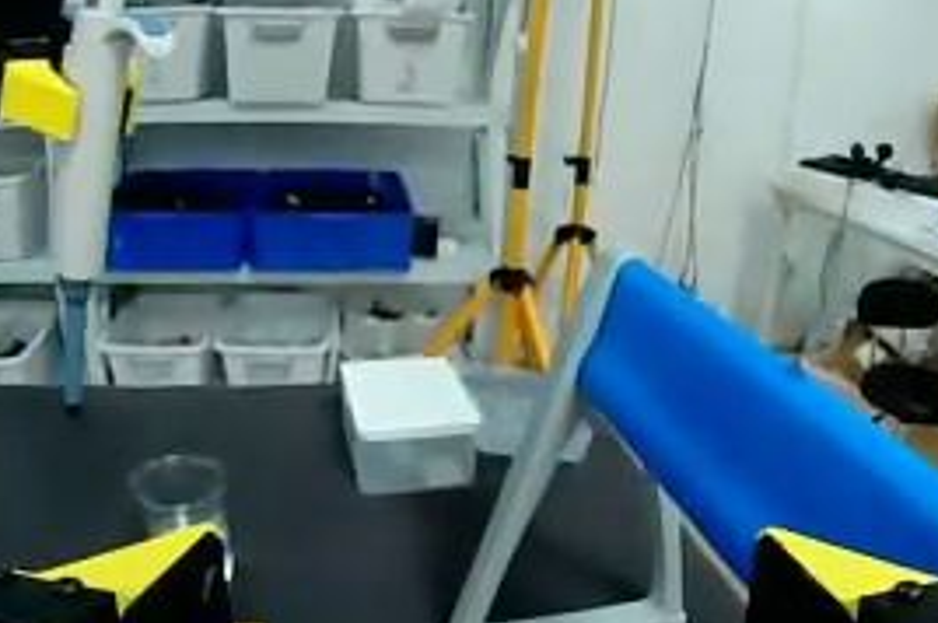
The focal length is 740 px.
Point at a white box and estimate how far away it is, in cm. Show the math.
Pixel: (404, 407)
Edges: (344, 429), (477, 419)
Size in the image = sqrt((477 - 344)**2 + (429 - 419)**2) = 133 px
Actual size ~ 10.9 cm
Depth = focal length * actual size / size in the image = 740 * 10.9 / 133 = 60.6 cm
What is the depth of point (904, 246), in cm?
181.2
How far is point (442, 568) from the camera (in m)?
0.513
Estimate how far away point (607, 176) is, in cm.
259.5
